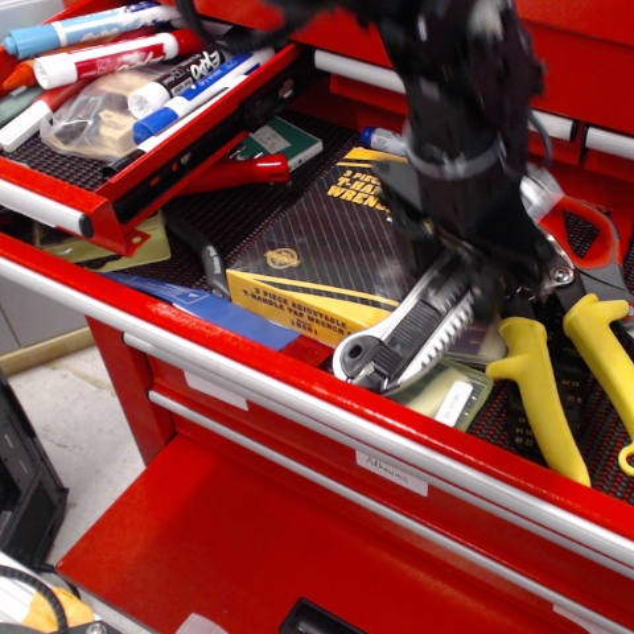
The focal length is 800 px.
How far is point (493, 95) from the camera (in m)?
0.28
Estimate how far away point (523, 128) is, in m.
0.34
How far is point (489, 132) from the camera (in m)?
0.31
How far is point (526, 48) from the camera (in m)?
0.30
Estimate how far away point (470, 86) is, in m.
0.29
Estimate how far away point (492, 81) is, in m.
0.28
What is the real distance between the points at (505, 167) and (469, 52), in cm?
8.8
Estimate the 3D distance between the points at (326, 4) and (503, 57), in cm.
9.1
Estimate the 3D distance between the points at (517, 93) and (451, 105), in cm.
2.7
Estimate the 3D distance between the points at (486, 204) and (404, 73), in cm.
7.5
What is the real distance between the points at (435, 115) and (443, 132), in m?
0.008
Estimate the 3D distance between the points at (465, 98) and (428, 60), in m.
0.03
